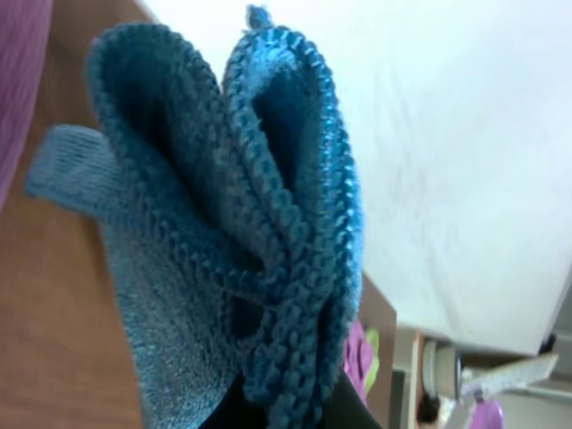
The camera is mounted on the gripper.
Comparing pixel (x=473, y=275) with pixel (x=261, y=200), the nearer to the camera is pixel (x=261, y=200).
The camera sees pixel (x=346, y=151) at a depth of 88 millimeters.
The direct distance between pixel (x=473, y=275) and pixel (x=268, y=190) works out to 825 millimeters.
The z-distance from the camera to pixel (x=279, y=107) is 95 millimeters.
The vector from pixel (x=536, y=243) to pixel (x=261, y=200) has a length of 691 millimeters.
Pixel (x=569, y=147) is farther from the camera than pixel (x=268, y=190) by 342 millimeters.
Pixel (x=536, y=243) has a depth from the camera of 632 millimeters.
